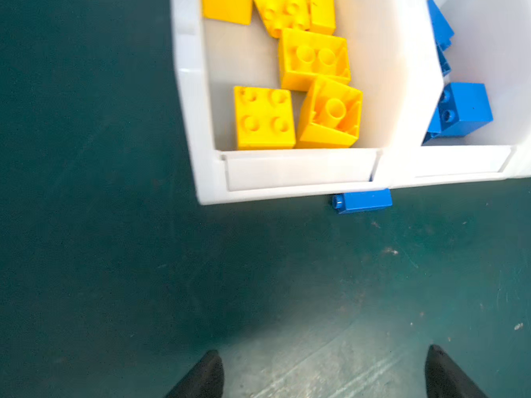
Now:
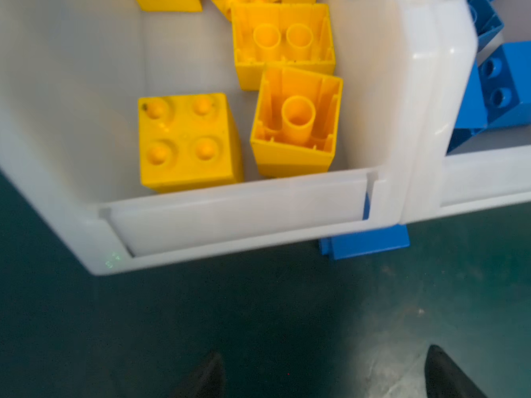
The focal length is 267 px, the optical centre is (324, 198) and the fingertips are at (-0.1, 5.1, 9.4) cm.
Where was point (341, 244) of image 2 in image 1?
[350, 199]
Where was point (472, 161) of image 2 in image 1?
[433, 151]
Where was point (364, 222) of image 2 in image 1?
[369, 183]
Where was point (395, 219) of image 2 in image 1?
[387, 184]
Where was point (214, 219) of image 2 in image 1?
[284, 170]
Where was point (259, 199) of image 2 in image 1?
[313, 160]
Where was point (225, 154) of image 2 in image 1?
[292, 129]
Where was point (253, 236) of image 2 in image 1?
[304, 185]
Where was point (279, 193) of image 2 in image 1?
[324, 158]
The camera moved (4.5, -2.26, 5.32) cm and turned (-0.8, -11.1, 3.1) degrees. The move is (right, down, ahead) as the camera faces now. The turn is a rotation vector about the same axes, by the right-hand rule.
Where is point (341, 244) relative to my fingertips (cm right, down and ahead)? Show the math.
Match in image 1: (350, 199)
Lens distortion: small
With the camera's turn undone = (350, 199) rotated by (0.8, 11.1, -3.1) degrees = (404, 192)
Shift in x = 404 - 341 = 63 px
Pixels from centre = 404 - 324 = 80 px
Depth = (focal length × move right - pixels from centre × move ahead) / shift = (267 × 4.5 - 80 × 5.32) / 63 = (1201.5 - 425.6) / 63 = 775.9 / 63 = 12.3 cm
Right of the camera ≈ 0.8 cm
Down from the camera ≈ 1.9 cm
Offset = (right, down, depth) - fingertips = (0.8, 1.9, 12.3) - (-0.1, 5.1, 9.4) = (0.9, -3.2, 2.9) cm
Would the fingertips close on that exact spot? no
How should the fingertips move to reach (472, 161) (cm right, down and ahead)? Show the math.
Match in image 1: (433, 151)
Lens distortion: small, but non-square pixels can throw off triangulation
Depth by eye ≈ 10.4 cm
Right of the camera = (x - centre x) × depth / focal length = (472 - 324) × 10.4 / 267 = 5.8 cm
Down from the camera = (y - centre y) × depth / focal length = (161 - 198) × 10.4 / 267 = -1.4 cm
Offset = (right, down, depth) - fingertips = (5.8, -1.4, 10.4) - (-0.1, 5.1, 9.4) = (5.9, -6.5, 1.0) cm
Would the fingertips close on that exact spot? no
